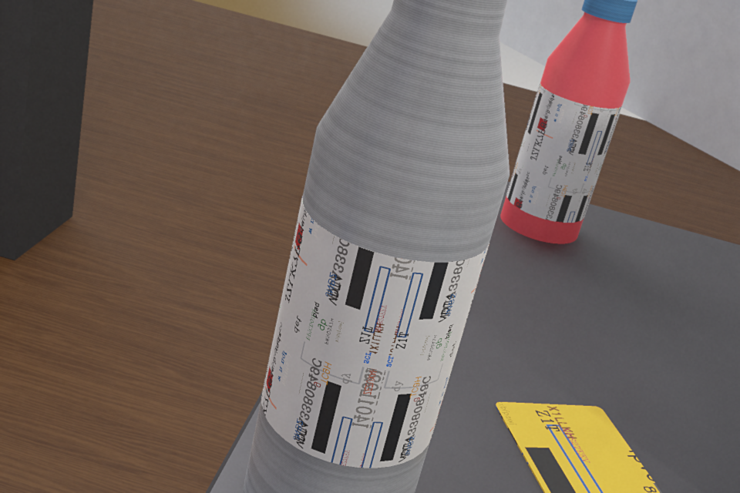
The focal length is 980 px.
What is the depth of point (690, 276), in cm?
62.3
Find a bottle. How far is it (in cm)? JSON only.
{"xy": [571, 125], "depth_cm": 59.0}
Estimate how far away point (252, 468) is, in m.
0.337
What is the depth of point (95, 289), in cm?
224.8
